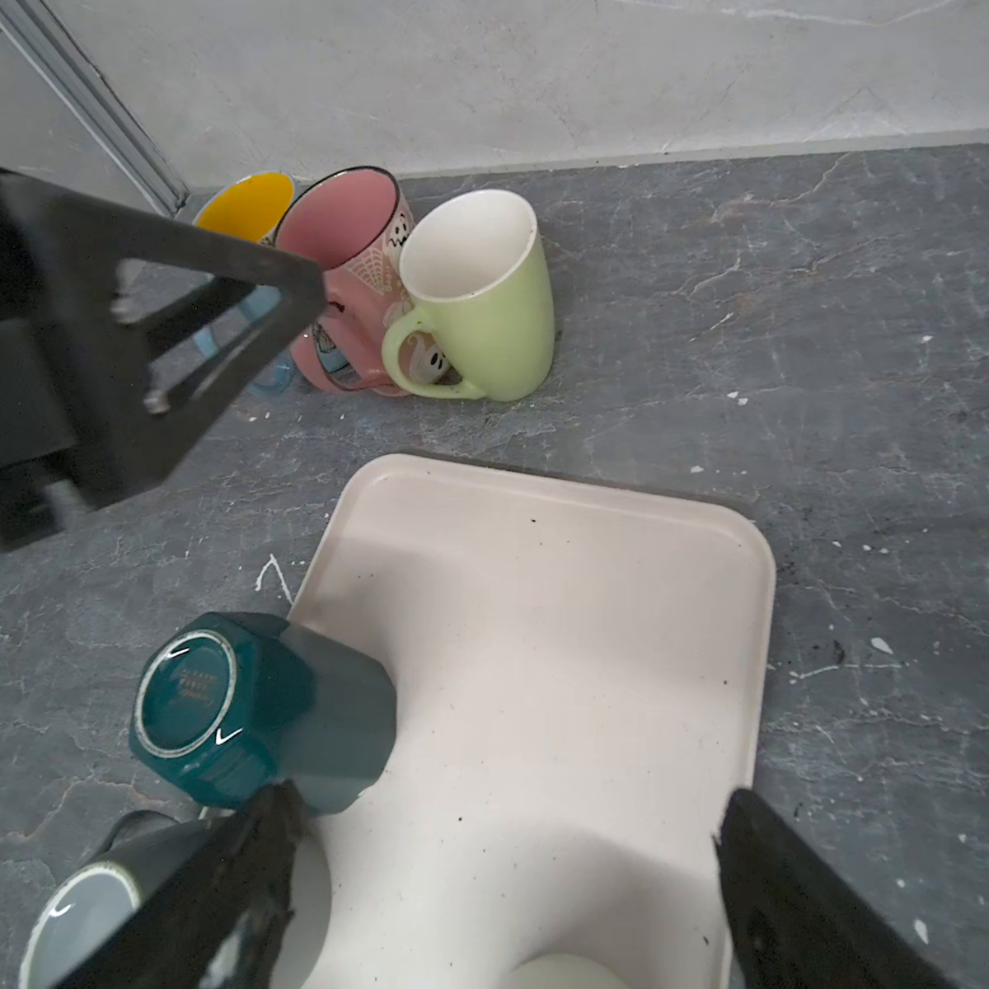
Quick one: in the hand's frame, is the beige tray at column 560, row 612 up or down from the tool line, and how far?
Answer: 10.9 cm down.
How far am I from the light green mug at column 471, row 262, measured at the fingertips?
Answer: 32.3 cm.
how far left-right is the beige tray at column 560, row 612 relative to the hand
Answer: 3.4 cm to the right.
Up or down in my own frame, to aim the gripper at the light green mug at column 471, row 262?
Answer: Up.
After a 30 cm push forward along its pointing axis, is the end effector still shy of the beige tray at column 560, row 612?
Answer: No.
